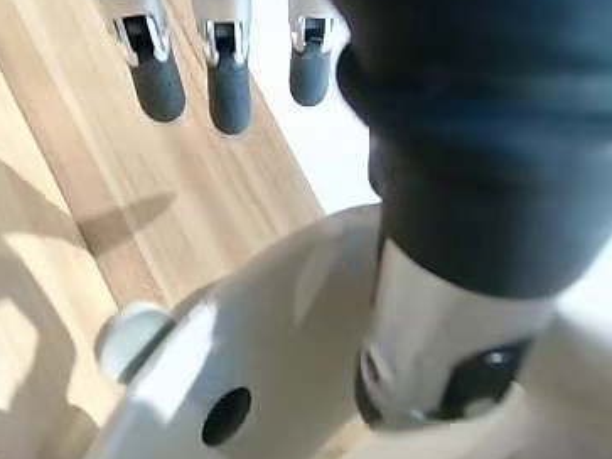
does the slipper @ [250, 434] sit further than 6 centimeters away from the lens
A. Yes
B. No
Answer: A
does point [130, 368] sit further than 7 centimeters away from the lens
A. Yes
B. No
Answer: A
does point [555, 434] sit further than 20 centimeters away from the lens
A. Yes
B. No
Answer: B
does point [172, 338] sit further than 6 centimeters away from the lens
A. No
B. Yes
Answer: B
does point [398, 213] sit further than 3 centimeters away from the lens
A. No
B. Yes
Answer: B
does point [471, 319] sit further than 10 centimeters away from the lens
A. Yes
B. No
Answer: B
